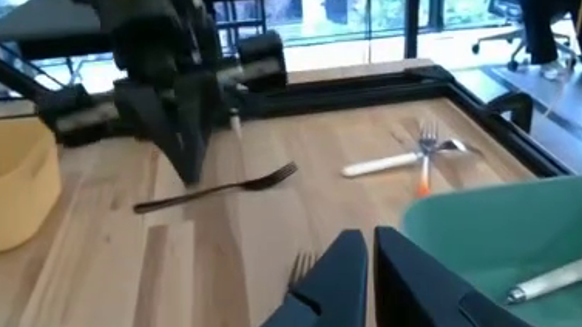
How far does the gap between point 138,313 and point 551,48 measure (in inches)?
132.12

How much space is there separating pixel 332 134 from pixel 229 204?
18.8cm

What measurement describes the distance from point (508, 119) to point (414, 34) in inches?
88.32

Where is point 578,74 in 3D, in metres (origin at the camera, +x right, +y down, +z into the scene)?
(1.858, -0.574, 3.125)

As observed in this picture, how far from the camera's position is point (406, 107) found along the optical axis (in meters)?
0.707

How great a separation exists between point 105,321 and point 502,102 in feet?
1.708

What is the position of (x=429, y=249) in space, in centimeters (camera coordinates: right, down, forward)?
(10.6, 6.5, 37.6)

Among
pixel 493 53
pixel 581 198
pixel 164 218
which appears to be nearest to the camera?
pixel 581 198

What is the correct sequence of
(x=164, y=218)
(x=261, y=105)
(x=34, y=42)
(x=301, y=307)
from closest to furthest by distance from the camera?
(x=301, y=307) → (x=164, y=218) → (x=261, y=105) → (x=34, y=42)

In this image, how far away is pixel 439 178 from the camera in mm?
537

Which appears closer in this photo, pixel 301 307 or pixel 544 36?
pixel 301 307

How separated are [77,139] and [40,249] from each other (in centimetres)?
14.9

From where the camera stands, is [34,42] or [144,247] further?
[34,42]

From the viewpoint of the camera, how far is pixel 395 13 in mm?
3340

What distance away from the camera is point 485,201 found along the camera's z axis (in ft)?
1.218

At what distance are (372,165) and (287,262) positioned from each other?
0.179m

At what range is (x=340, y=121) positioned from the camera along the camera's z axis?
2.237 ft

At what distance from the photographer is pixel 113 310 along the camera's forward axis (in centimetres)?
40.2

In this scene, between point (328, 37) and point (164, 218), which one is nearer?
point (164, 218)

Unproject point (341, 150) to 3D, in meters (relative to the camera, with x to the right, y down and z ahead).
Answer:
(0.063, -0.016, 0.610)

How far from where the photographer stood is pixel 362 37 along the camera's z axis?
11.486 feet

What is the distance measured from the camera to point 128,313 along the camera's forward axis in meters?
0.399

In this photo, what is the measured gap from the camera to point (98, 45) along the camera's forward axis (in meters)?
1.032
